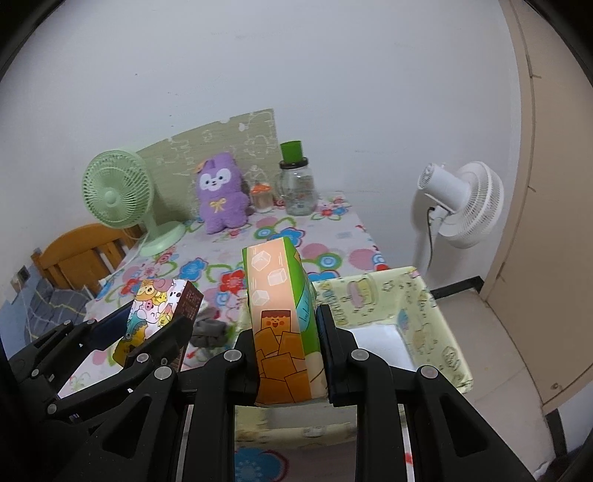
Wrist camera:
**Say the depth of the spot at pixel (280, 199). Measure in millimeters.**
680 millimeters from the camera.

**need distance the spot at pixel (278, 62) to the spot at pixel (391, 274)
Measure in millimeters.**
~603 millimeters

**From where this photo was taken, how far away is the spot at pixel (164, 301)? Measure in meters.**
It's roughly 0.130 meters from the lens.

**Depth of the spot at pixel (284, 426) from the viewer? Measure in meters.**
I'd say 0.197 meters.

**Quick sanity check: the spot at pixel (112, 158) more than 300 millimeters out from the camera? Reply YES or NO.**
YES

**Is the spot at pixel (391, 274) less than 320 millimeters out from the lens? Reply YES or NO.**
YES

